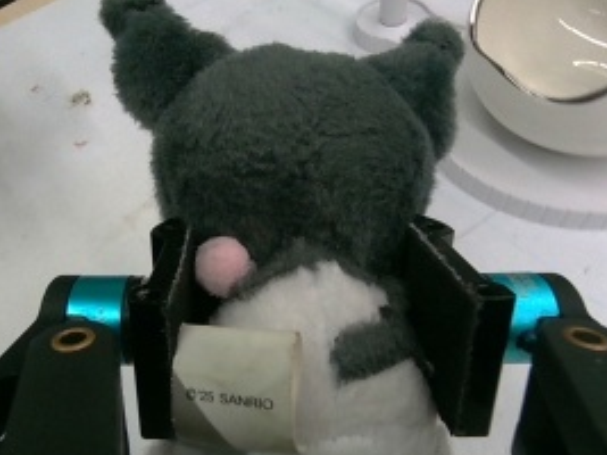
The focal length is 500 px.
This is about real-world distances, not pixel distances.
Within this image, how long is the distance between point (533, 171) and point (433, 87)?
220 mm

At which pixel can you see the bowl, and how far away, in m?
[603, 53], 0.322 m

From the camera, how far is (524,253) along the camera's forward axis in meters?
0.284

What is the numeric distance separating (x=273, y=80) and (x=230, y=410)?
54mm

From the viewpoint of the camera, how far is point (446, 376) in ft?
0.271

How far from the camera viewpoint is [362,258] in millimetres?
87

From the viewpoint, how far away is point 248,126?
81mm

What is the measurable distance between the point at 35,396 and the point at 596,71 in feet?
1.189

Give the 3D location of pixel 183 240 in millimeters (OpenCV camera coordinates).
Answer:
(-21, 2, 84)

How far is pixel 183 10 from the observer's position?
45.6cm

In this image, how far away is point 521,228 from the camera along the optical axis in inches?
11.53

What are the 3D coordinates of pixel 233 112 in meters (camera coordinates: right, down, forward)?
(-0.012, -0.019, 0.082)

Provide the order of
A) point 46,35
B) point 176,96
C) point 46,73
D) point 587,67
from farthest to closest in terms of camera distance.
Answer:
1. point 46,35
2. point 46,73
3. point 587,67
4. point 176,96

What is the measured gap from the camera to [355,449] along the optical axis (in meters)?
0.074

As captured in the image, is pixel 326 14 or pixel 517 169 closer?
pixel 517 169

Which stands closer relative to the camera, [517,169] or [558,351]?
[558,351]

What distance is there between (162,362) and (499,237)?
25.4 cm

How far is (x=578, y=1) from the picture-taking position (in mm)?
314
